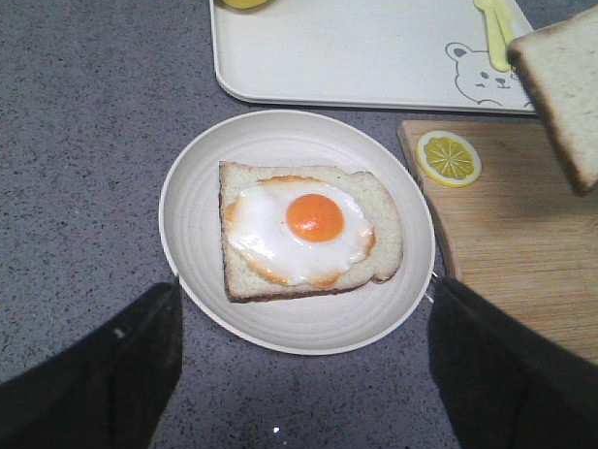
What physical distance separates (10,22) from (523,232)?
1.539 feet

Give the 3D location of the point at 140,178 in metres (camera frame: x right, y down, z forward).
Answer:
(-0.118, -0.034, 0.355)

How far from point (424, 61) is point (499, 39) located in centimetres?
10.9

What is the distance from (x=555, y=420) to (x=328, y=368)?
0.828 ft

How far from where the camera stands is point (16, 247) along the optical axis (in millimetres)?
310

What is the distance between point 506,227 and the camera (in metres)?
0.385

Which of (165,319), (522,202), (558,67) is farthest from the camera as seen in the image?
(522,202)

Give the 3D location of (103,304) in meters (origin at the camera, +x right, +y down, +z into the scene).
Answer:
(-0.122, 0.049, 0.303)

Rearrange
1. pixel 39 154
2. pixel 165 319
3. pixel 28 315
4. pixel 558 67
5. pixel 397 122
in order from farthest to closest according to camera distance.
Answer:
pixel 397 122 > pixel 39 154 > pixel 28 315 > pixel 558 67 > pixel 165 319

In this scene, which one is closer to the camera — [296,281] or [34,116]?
[296,281]

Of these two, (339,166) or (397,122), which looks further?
(397,122)

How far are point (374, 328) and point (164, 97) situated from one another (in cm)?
25.4

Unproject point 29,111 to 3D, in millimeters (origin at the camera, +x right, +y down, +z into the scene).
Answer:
(-206, -87, 366)

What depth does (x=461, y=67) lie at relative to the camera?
50.4 centimetres

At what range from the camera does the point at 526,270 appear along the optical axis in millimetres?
368

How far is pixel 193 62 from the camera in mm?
429

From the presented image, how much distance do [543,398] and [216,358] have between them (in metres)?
0.252

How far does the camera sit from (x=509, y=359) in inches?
3.13

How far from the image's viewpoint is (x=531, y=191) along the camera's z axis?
1.353 feet

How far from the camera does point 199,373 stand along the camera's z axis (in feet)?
0.966

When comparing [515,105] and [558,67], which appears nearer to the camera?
[558,67]

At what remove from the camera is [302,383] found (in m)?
0.305

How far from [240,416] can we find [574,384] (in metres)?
0.246
